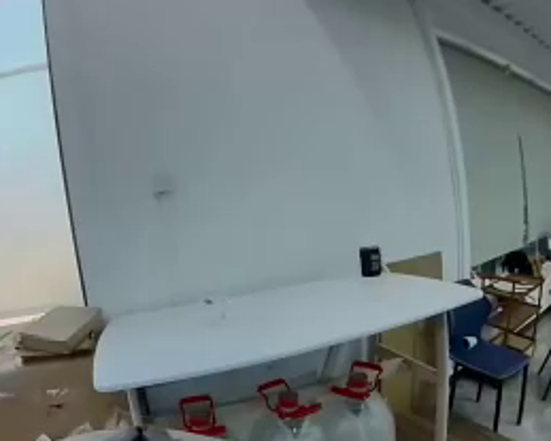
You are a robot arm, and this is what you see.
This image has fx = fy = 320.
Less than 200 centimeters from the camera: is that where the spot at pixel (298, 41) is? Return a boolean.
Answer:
true
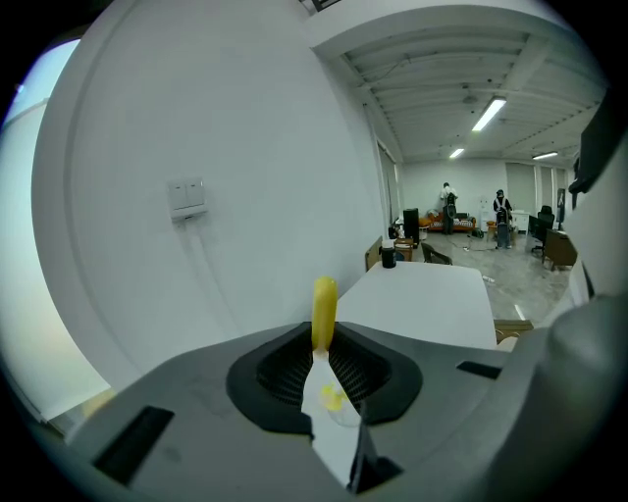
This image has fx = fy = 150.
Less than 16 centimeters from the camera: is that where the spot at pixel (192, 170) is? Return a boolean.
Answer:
false
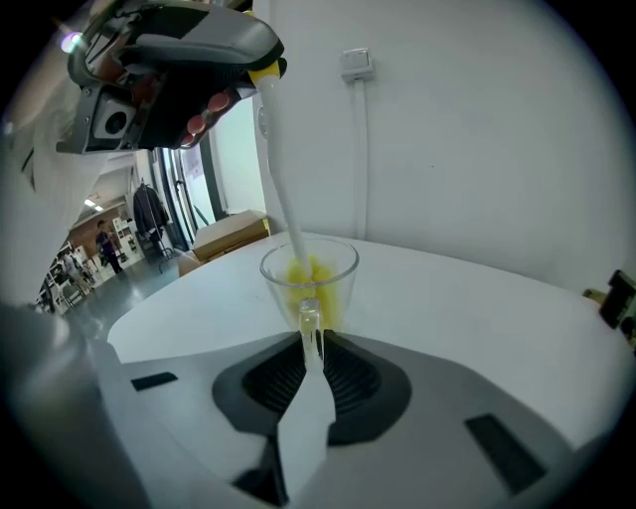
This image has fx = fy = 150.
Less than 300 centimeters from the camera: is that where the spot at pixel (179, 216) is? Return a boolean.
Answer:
true
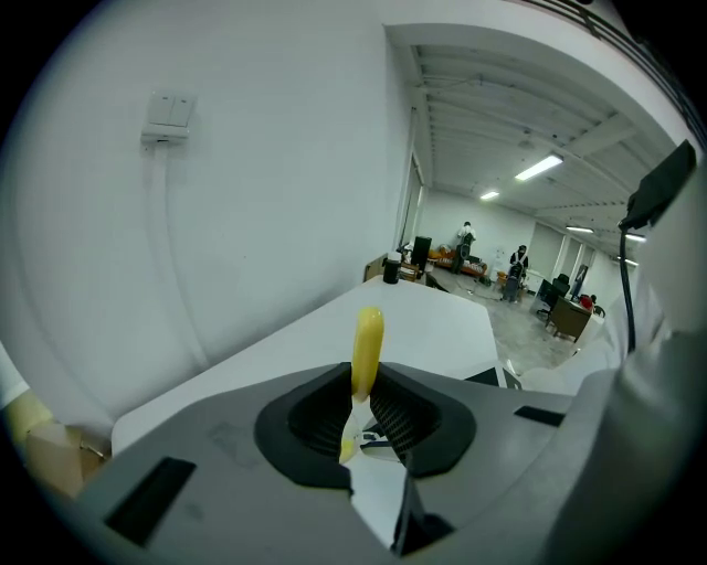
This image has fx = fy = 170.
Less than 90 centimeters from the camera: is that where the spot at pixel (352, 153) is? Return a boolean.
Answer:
true
